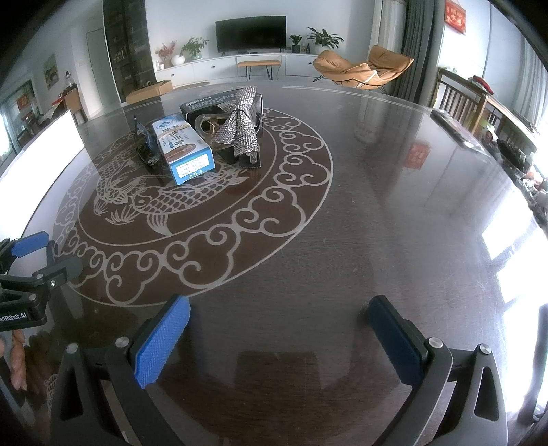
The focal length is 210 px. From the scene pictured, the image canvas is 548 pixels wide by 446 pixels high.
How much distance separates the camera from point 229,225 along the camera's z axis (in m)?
0.15

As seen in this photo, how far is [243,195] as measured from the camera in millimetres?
170

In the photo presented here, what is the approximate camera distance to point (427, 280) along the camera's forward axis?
0.12 meters

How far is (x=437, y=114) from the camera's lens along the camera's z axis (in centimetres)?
35.4

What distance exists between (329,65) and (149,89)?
2.20 metres

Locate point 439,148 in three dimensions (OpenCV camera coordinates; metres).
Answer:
(0.267, -0.141, 0.252)

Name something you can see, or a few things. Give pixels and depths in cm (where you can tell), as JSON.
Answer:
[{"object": "white box wall", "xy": [38, 154]}, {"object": "silver sequined hair clip", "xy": [240, 129], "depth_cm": 15.9}, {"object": "black box", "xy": [212, 100], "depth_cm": 21.8}]

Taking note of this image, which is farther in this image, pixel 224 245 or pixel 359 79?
pixel 359 79

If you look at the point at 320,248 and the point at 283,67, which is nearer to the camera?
the point at 320,248

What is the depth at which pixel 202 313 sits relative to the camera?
0.368ft

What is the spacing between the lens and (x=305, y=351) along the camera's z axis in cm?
10.1

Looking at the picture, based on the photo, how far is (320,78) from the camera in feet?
6.15

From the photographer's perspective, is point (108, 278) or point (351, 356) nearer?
point (351, 356)

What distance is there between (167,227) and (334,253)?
127 millimetres

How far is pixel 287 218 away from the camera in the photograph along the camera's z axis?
6.10 inches

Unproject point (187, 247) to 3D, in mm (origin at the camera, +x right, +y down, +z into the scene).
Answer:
(-64, 10, 139)

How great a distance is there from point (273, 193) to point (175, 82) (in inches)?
125.49

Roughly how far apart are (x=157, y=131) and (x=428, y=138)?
0.41 m
